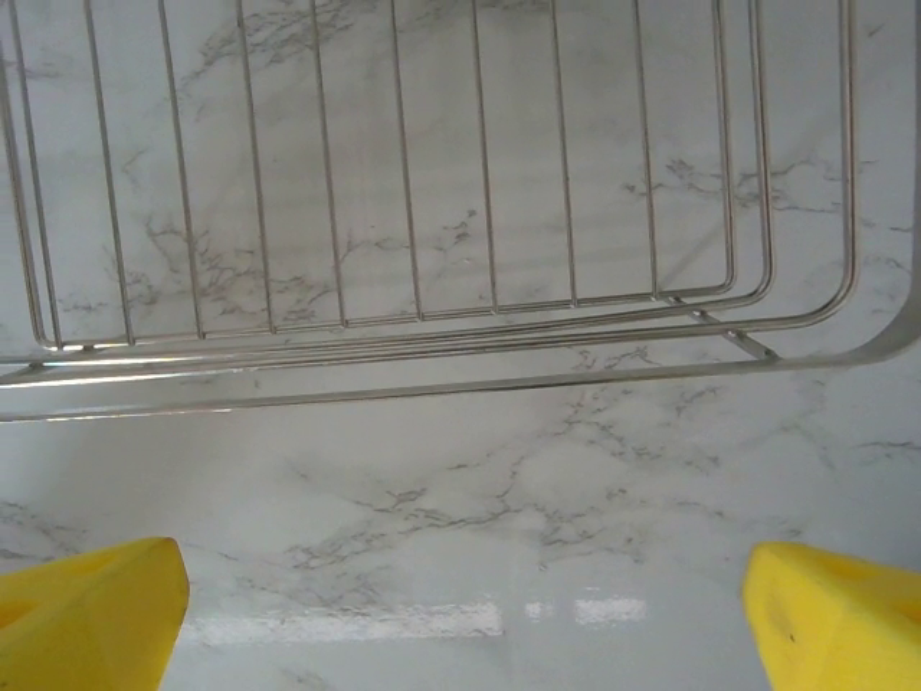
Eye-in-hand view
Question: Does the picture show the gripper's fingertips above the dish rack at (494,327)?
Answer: No.

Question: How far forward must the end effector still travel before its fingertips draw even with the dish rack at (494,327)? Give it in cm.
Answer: About 14.6 cm along the axis.

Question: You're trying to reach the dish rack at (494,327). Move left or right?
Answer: Right, that's it.

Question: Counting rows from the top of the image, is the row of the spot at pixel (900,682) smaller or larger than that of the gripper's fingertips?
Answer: The row number is larger for the spot at pixel (900,682).

